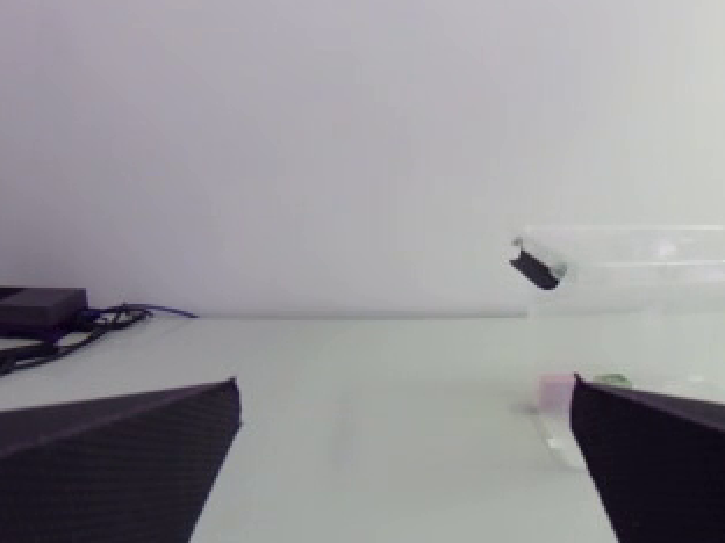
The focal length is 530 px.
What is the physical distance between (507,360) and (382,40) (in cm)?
46.9

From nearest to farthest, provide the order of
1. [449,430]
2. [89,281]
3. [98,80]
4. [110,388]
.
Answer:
[449,430]
[110,388]
[98,80]
[89,281]

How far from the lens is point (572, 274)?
1.131 feet

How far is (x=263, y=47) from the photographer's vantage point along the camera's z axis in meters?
0.71

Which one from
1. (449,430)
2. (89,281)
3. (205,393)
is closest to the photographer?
(205,393)

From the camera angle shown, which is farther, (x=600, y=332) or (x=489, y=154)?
(x=489, y=154)

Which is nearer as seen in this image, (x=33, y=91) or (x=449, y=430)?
(x=449, y=430)

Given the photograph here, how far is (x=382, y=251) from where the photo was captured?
776mm

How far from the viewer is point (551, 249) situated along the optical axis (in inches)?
15.32

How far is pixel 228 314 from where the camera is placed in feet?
2.69

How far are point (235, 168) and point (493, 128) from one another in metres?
0.38

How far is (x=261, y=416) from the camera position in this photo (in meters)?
0.51

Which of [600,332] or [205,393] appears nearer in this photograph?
[205,393]

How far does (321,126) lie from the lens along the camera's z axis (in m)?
0.73

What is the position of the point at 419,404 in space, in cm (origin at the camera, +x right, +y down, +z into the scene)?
(5.7, 13.7, 52.4)

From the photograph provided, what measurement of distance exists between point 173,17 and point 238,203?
31.0cm

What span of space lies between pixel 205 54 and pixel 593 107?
0.58 meters

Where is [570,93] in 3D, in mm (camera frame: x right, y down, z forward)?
(301, -260, 696)

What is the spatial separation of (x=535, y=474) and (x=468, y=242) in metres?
0.43

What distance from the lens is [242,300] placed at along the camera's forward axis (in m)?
0.81

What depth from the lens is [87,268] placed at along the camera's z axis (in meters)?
0.81

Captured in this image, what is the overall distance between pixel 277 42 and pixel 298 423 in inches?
20.66

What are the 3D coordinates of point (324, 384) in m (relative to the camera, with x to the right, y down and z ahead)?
(-0.044, 0.127, 0.585)
